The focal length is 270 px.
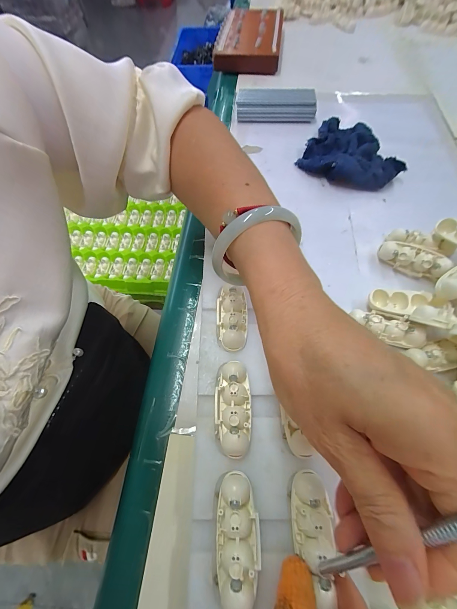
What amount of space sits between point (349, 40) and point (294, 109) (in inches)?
17.53

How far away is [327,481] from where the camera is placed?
0.566 feet

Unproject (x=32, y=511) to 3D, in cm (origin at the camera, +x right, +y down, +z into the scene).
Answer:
(-20.9, 22.1, 28.7)

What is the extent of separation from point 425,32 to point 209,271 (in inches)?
29.87

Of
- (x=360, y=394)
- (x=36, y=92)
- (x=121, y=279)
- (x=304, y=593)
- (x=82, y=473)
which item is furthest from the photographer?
(x=121, y=279)

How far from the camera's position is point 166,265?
23.07 inches

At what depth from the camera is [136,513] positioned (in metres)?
0.184

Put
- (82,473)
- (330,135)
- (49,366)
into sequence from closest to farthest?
(49,366) → (82,473) → (330,135)

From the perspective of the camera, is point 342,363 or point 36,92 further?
point 36,92

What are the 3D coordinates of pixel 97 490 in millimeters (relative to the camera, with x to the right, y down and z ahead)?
(-152, 217, 313)

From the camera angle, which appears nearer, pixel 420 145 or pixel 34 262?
pixel 34 262

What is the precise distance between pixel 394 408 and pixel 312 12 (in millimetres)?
906

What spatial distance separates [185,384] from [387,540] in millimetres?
161

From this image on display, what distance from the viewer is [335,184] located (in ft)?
1.118

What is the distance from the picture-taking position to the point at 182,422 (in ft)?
0.689

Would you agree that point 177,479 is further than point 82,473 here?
No

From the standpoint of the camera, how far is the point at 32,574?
79.9 cm

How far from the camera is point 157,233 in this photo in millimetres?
636

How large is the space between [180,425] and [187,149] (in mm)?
207

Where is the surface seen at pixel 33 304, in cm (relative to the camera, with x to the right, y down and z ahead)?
(-15.0, 0.0, 20.6)

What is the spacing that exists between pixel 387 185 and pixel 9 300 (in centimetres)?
40.9

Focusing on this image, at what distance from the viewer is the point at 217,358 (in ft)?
0.704

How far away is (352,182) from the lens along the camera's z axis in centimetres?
33.2
